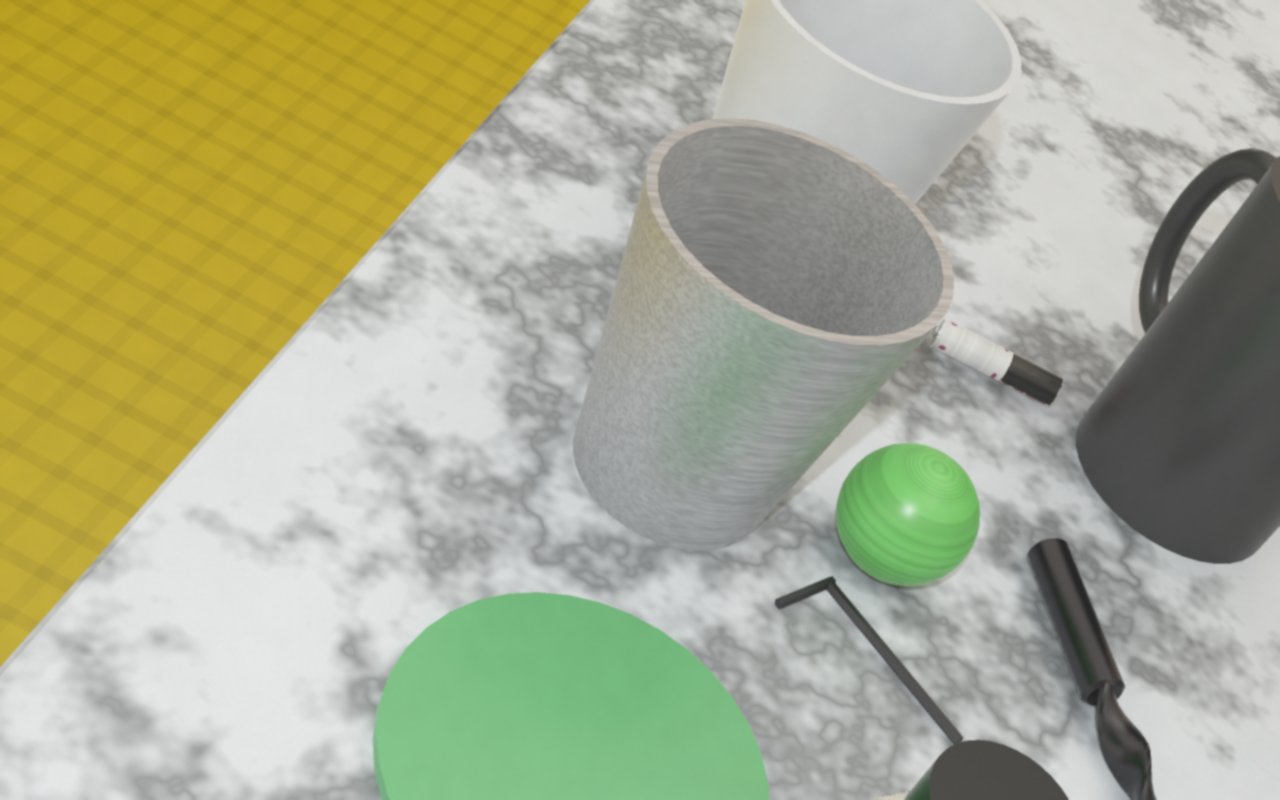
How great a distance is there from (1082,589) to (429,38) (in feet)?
5.66

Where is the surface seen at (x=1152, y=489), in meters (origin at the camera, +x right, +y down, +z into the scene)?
(0.159, 0.028, 0.548)

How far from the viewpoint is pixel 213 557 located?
1.392ft

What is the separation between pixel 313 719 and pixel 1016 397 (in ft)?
0.92

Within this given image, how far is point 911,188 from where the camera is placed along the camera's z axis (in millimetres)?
552

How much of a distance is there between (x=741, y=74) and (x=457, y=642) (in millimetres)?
212

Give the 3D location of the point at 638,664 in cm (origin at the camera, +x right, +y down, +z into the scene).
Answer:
(0.0, 6.6, 44.2)

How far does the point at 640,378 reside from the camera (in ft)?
1.46

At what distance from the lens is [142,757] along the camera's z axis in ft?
1.25

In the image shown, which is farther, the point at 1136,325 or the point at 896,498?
the point at 1136,325

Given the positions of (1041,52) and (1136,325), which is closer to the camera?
(1136,325)

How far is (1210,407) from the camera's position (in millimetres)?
525

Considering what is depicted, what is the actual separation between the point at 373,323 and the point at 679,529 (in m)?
0.11

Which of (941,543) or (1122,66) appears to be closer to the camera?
(941,543)

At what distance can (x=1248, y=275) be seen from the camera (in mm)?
508

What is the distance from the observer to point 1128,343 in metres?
0.63

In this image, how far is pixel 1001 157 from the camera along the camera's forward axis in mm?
692
